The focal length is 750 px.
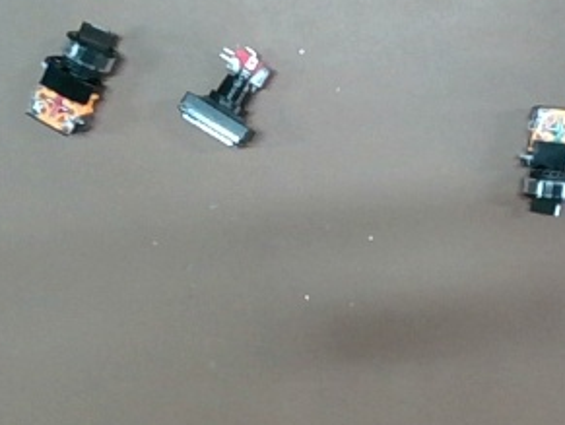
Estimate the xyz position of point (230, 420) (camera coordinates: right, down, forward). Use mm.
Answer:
(-40, 165, 608)

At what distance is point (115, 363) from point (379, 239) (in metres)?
0.230

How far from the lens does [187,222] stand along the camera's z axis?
0.582 metres

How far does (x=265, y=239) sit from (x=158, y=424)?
0.577ft

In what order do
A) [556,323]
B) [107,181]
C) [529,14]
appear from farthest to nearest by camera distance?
[107,181], [556,323], [529,14]

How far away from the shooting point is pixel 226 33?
552mm

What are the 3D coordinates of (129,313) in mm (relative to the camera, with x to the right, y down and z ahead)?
(-115, 78, 604)

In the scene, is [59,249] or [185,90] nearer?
[185,90]

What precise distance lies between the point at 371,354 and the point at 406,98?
0.198 meters

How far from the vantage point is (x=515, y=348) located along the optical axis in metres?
0.560

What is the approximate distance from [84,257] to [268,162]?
0.526 feet

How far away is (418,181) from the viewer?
1.798 feet

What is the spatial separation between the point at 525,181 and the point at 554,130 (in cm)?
4.8

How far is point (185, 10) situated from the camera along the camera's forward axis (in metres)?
0.553

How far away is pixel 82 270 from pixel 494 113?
33.2 cm

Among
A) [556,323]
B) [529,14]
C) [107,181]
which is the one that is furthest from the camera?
[107,181]

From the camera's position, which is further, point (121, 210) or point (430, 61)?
point (121, 210)

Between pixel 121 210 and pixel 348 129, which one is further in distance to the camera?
pixel 121 210

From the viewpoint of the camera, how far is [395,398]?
22.95 inches

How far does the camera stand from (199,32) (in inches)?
21.83

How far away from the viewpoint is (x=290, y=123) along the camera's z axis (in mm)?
556

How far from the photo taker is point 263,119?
1.833 feet

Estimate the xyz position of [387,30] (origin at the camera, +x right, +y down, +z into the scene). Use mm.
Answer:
(75, -130, 532)
